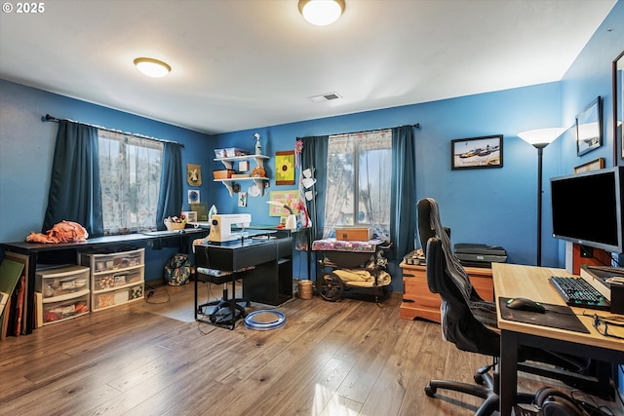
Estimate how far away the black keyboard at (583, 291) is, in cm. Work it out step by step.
Opposite edges: (549, 278), (609, 310)
Physical size ≈ 32.3 cm
Size in pixels = sqrt((609 - 549)^2 + (310 - 278)^2) = 68 px
Focal length ≈ 290 px
Distance = focal length * physical size / size in pixels = 290 * 32.3 / 68 = 137.8 cm
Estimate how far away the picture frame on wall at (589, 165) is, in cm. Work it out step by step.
Opposite edges: (573, 171), (605, 161)
Physical size ≈ 23.1 cm
Size in pixels = sqrt((605 - 573)^2 + (171 - 161)^2) = 34 px
Distance = focal length * physical size / size in pixels = 290 * 23.1 / 34 = 197.0 cm
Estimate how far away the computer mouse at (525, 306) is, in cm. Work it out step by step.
Opposite edges: (506, 303), (545, 307)
Physical size ≈ 17.1 cm
Size in pixels = sqrt((545 - 506)^2 + (307 - 303)^2) = 39 px
Distance = focal length * physical size / size in pixels = 290 * 17.1 / 39 = 127.2 cm
